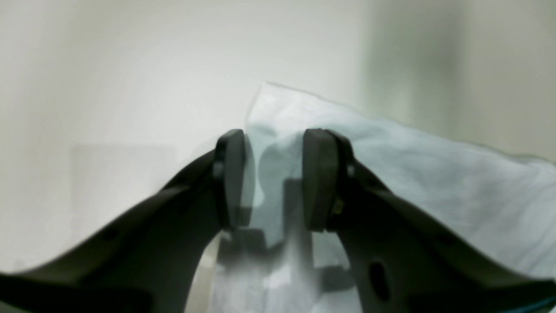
How far is pixel (375,18) from me, looking through this camera (cm)?
13.5 cm
Estimate the camera's range to pixel (420,192). Measure in cm.
13.4 cm
Pixel (59,106) — depth (cm)?
12.1 cm
